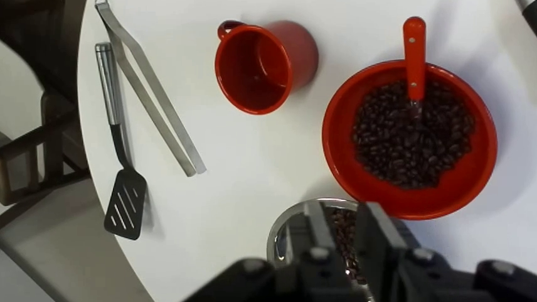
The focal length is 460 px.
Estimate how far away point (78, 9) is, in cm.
188.6
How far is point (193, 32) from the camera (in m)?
0.596
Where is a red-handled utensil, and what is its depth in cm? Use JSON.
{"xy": [413, 25], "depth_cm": 38.0}
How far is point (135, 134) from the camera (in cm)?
74.2
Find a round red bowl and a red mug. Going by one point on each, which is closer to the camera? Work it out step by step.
Round red bowl: at (433, 202), depth ≈ 49.8 cm
Red mug: at (265, 61), depth ≈ 55.0 cm
Comparison: 49.8 < 55.0
Answer: round red bowl
